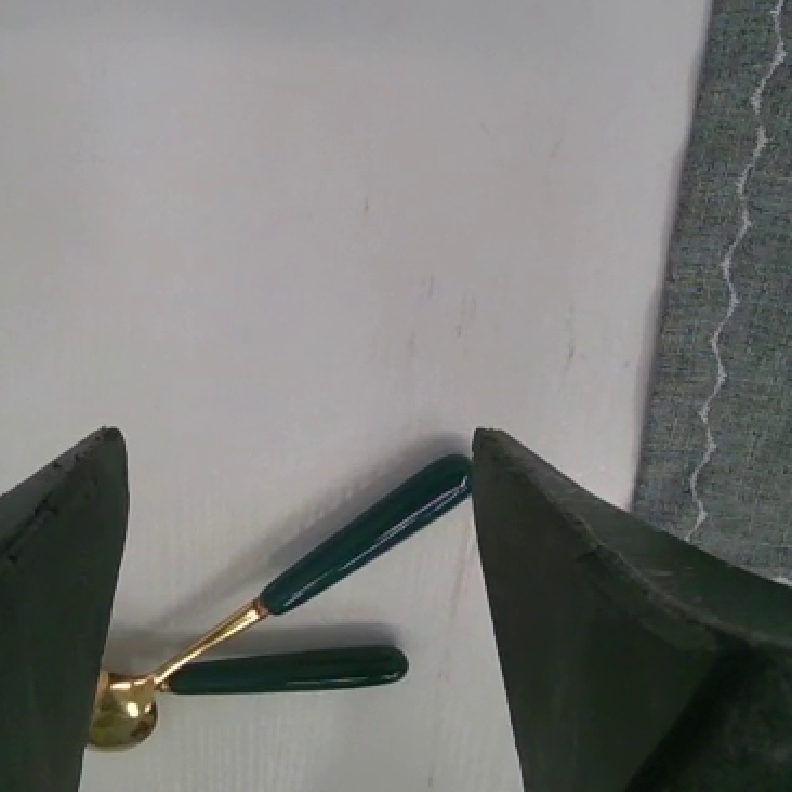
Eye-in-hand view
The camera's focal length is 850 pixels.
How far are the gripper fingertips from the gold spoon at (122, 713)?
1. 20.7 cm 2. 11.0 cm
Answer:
1
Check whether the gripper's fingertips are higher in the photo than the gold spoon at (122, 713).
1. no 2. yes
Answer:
2
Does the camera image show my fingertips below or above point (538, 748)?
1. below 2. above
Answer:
2
